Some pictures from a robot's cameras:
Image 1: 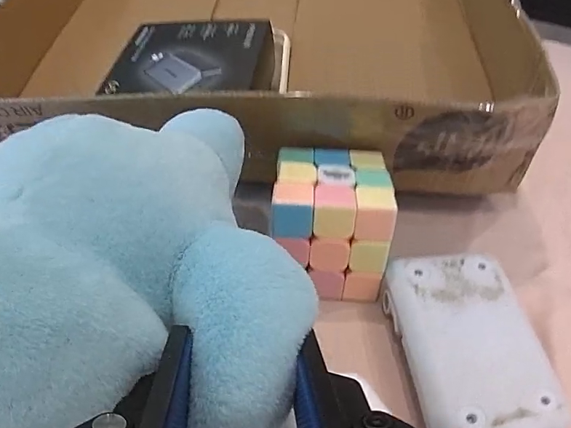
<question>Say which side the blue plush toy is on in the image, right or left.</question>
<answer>Left</answer>
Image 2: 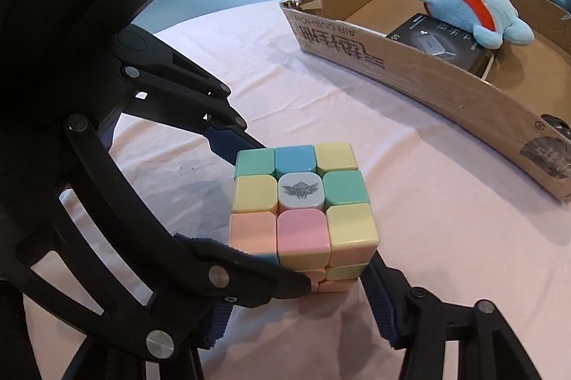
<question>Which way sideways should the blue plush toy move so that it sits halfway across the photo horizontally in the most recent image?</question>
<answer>Left</answer>
